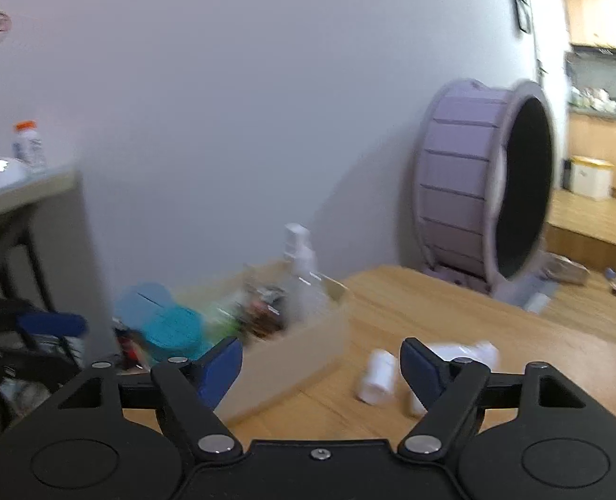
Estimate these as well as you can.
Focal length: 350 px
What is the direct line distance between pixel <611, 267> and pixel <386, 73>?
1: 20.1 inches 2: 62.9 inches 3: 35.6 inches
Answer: 2
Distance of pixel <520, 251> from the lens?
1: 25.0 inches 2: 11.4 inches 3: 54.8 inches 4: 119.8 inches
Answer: 3
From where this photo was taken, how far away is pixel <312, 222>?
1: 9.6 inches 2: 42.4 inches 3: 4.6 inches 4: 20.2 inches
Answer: 2
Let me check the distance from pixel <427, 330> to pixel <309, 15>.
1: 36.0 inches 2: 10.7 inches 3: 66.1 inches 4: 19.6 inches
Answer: 1
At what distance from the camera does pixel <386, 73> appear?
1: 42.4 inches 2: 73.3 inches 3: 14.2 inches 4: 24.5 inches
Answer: 1
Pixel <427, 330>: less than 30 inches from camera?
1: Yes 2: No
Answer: 1
